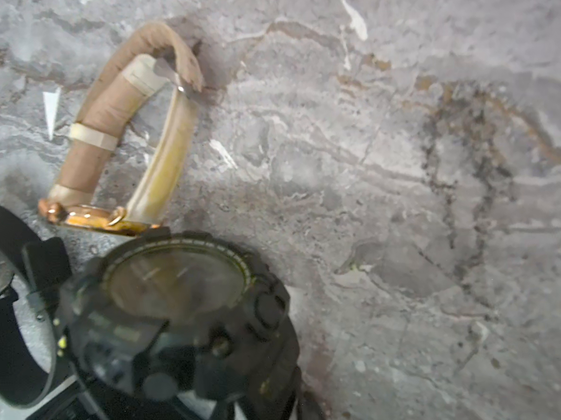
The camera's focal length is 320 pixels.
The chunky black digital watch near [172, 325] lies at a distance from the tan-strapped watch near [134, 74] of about 8.2 centimeters.
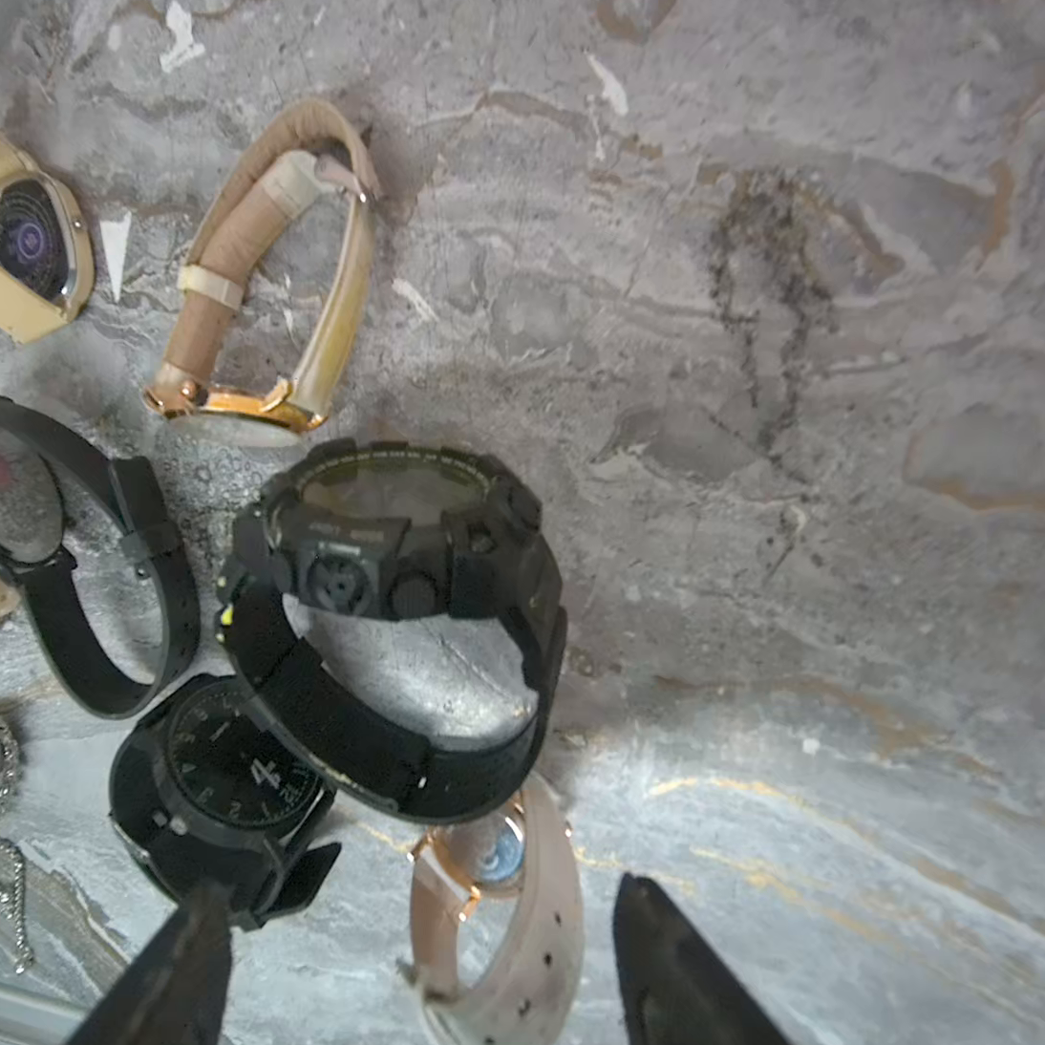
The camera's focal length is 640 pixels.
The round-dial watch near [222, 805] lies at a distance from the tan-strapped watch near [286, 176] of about 13.3 centimeters.
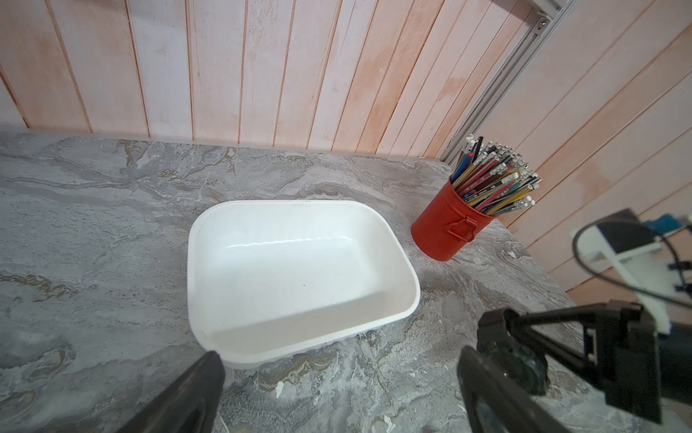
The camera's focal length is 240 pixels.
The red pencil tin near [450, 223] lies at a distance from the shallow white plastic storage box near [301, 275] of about 24.0 centimeters.
